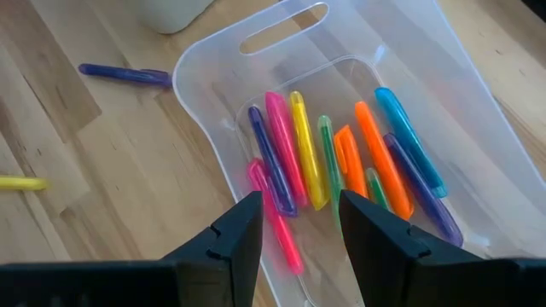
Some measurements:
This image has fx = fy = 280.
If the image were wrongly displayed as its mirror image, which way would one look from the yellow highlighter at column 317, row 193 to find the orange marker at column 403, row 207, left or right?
left
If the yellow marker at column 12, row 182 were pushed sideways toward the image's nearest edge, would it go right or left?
left
